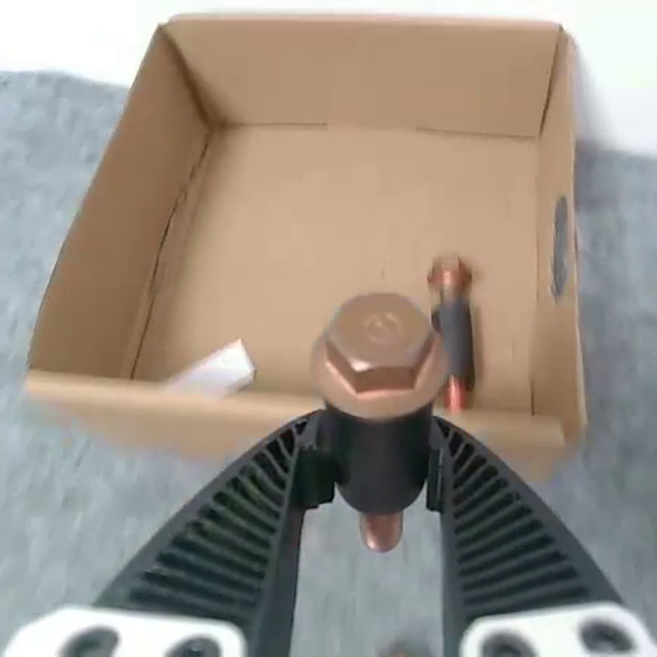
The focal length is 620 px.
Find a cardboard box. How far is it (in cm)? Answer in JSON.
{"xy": [294, 163], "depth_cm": 34.3}
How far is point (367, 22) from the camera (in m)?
0.303
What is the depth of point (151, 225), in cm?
30.6
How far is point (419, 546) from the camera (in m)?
0.251
